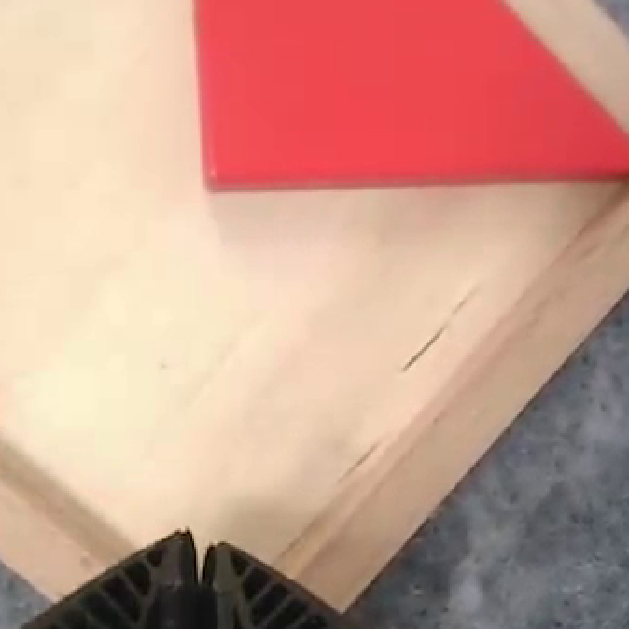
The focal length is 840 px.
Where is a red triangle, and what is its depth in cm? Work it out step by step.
Position in the image: (396, 84)
Edge pixels: (198, 87), (573, 76)
Size in pixels = sqrt((573 - 198)^2 + (87 - 76)^2) = 375 px
Physical size ≈ 5.6 cm
Distance from the camera = focal length * physical size / size in pixels = 840 * 5.6 / 375 = 12.5 cm
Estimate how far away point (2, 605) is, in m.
0.135
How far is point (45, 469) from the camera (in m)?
0.133
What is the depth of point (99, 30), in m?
0.126
